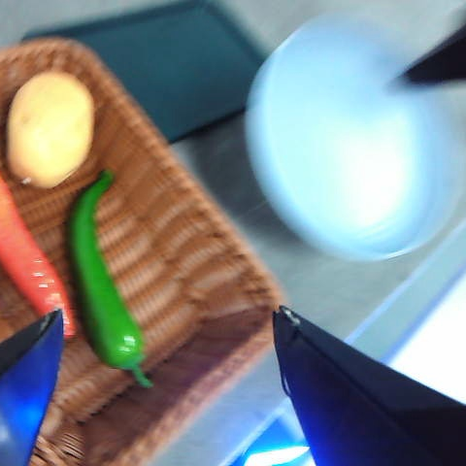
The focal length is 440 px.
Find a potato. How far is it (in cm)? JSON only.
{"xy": [49, 127], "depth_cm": 31.0}
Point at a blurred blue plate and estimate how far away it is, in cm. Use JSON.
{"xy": [352, 146], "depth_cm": 38.8}
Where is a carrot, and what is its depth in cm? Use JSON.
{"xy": [3, 234], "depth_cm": 29.1}
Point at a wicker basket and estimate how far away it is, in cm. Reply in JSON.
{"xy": [173, 208], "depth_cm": 34.3}
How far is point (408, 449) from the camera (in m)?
0.07
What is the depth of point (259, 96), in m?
0.33
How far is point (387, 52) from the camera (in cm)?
37.4
